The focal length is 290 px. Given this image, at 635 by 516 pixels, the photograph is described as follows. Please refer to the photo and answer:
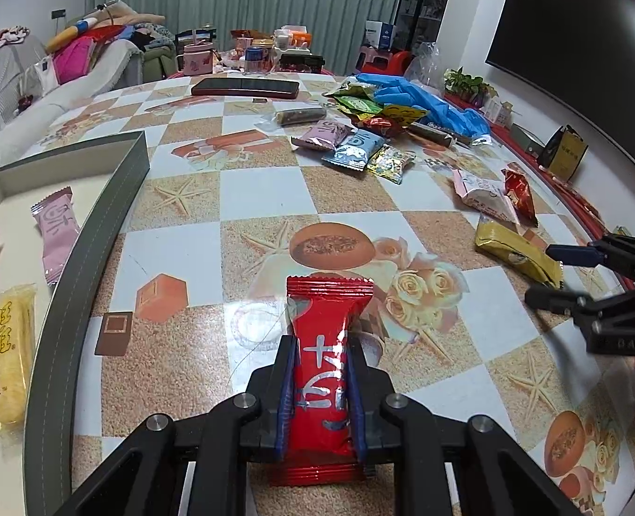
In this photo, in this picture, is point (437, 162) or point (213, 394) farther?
point (437, 162)

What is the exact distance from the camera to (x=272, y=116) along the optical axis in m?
0.31

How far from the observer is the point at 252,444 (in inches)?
2.45

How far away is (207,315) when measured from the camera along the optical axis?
0.428 ft

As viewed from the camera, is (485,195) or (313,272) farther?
(485,195)

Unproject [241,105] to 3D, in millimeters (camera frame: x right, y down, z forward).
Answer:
(-98, -197, 325)

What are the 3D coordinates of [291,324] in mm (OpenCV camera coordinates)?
(-11, 28, 117)

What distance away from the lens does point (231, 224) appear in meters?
0.17

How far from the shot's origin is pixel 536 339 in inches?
5.82

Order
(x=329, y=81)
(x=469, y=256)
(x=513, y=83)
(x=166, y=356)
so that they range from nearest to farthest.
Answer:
(x=166, y=356) < (x=469, y=256) < (x=329, y=81) < (x=513, y=83)

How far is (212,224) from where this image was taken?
173mm

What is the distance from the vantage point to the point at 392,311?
148 millimetres

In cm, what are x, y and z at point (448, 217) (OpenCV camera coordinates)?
(10.7, -3.5, 21.8)

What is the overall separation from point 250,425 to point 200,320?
0.237ft

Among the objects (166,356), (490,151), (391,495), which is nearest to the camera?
(391,495)

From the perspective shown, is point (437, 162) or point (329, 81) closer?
point (437, 162)

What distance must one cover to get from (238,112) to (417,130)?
0.23 m

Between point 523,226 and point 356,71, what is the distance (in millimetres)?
3054

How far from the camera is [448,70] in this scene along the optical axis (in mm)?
1904

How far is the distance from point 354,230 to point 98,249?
0.16 m

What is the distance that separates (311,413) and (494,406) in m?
0.10

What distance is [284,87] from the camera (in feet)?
1.24

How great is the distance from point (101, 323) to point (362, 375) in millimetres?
129
